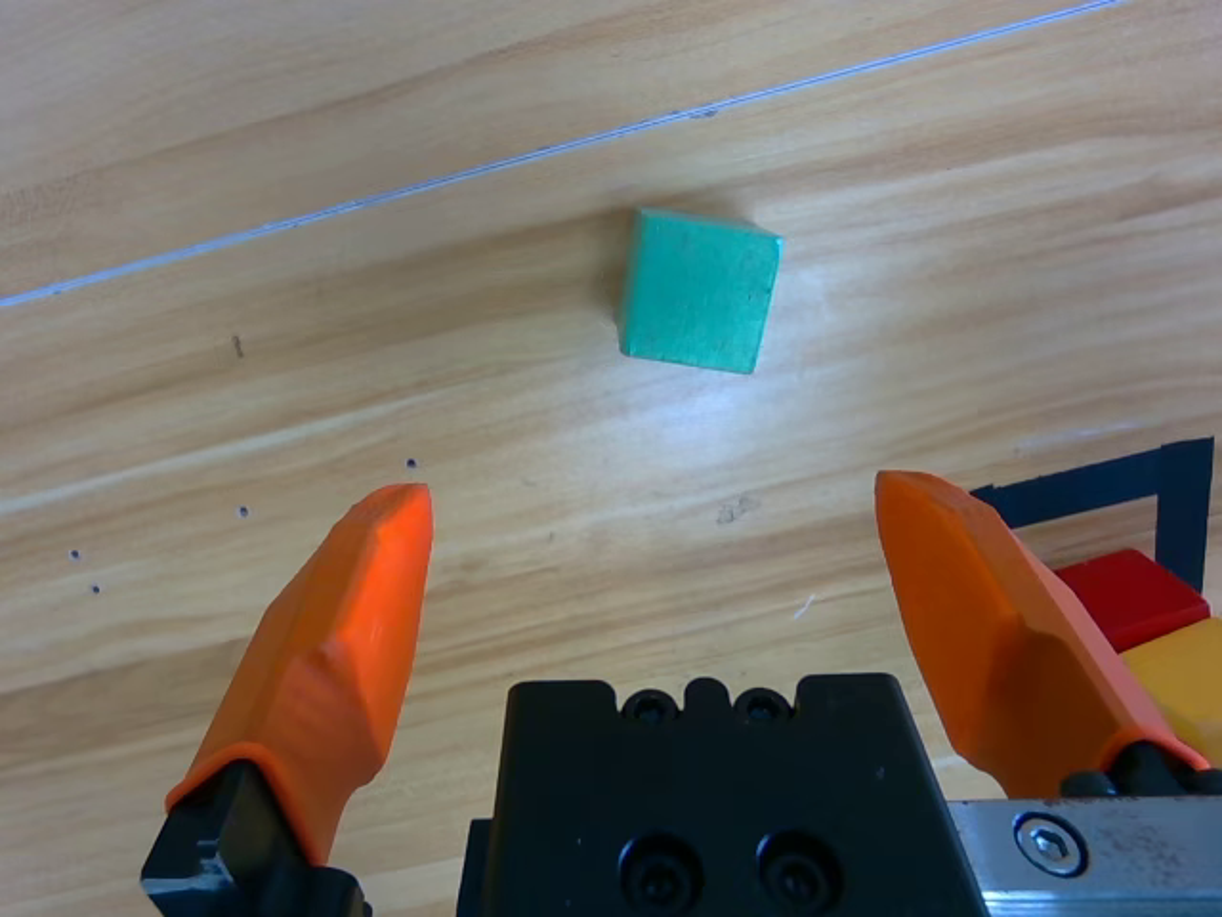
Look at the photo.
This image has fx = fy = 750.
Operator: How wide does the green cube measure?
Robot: Around 4.1 centimeters across.
